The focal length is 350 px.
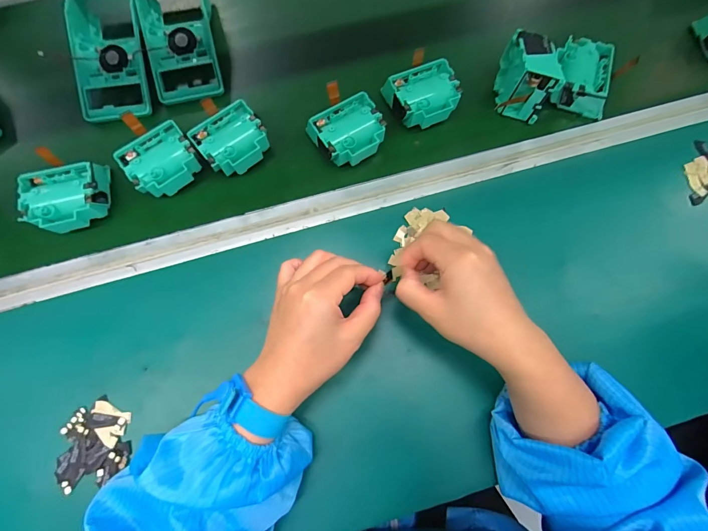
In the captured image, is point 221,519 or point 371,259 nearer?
point 221,519

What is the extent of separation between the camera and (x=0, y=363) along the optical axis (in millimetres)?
435

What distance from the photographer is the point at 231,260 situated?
38.5 centimetres

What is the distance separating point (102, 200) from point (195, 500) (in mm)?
320

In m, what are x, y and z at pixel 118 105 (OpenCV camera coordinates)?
(-0.293, -0.199, 0.437)

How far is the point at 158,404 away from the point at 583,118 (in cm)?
58.1

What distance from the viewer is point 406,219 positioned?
0.399 m

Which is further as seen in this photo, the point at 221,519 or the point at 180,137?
the point at 180,137

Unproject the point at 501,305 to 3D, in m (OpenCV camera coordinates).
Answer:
(0.115, 0.031, 0.272)

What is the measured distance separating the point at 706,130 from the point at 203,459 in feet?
2.056

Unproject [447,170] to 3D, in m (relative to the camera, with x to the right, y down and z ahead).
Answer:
(0.111, -0.113, 0.417)

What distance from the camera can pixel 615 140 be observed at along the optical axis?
0.420 metres

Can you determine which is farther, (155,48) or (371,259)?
(155,48)

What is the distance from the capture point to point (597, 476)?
9.75 inches

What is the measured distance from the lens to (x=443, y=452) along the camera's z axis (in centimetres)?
38.0

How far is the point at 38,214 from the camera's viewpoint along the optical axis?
36.7 cm

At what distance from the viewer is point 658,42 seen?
45.7 centimetres

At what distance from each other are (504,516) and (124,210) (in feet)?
1.872

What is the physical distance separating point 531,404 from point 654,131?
375 millimetres

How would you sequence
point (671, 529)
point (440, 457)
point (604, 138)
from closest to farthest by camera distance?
point (671, 529) < point (440, 457) < point (604, 138)

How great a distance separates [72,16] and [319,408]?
555 millimetres

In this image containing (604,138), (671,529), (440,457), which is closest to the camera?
(671,529)

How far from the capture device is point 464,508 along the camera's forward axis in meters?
0.407
